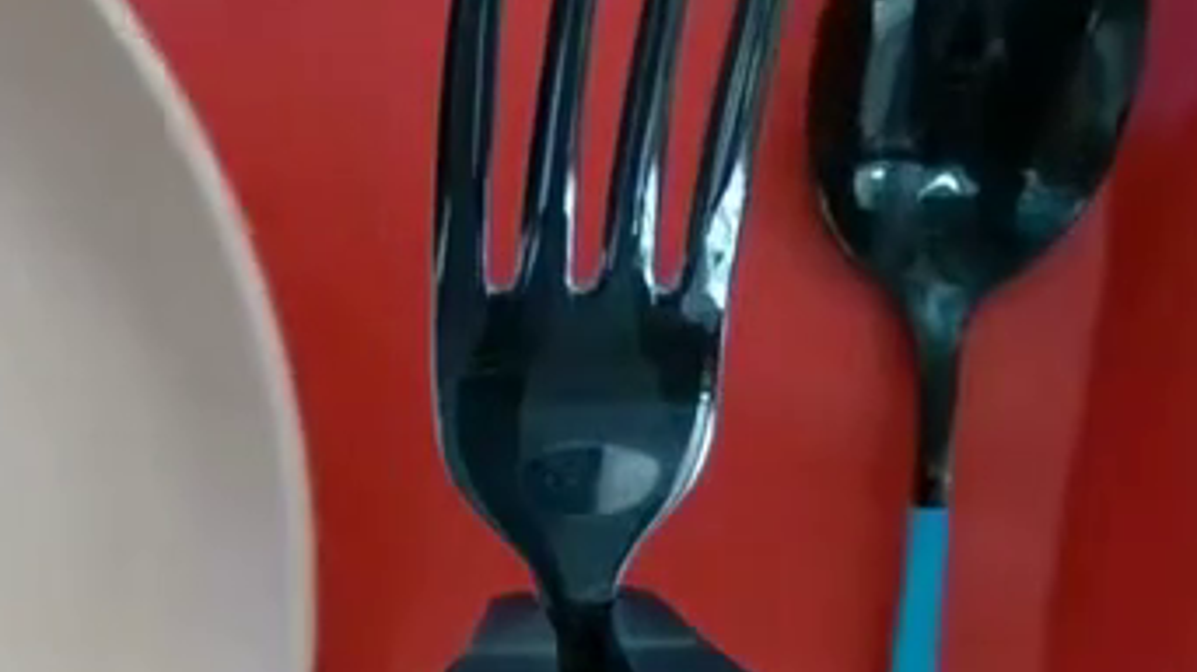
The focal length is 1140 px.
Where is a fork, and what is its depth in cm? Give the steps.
Position in the image: (572, 358)
Endpoints: (436, 398), (708, 447)
Apparent size = sqrt((708 - 436)**2 + (447 - 398)**2) = 276 px
True size ~ 2.5 cm
Depth = focal length * true size / apparent size = 1140 * 2.5 / 276 = 10.3 cm
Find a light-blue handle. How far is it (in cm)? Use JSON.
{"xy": [915, 666], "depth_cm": 17.2}
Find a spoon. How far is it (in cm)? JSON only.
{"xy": [985, 8], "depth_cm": 14.5}
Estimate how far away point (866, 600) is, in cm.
17.7
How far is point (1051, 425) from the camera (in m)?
0.17
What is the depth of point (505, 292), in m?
0.10
